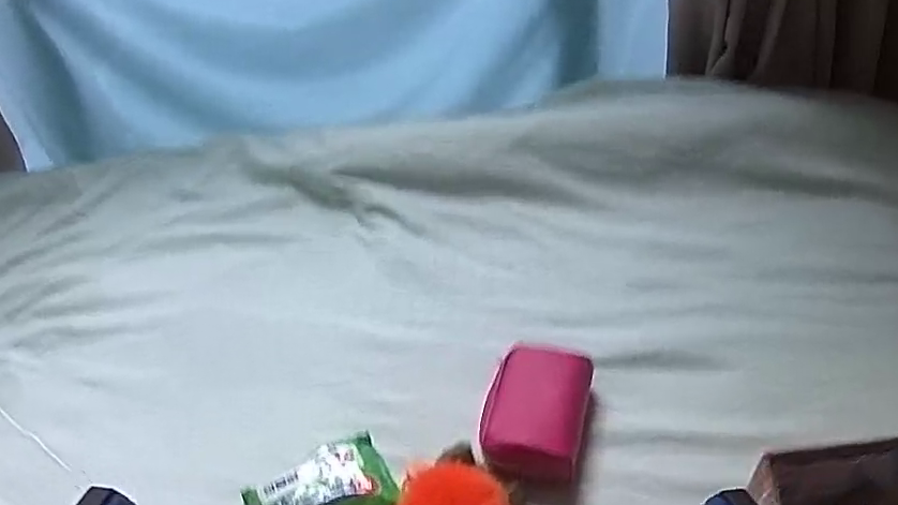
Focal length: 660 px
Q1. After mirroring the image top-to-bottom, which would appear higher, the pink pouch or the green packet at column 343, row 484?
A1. The green packet.

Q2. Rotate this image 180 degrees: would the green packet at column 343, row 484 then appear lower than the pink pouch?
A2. No.

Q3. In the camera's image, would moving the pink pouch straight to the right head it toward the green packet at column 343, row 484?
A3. No.

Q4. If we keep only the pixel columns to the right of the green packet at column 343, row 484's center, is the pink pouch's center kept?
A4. Yes.

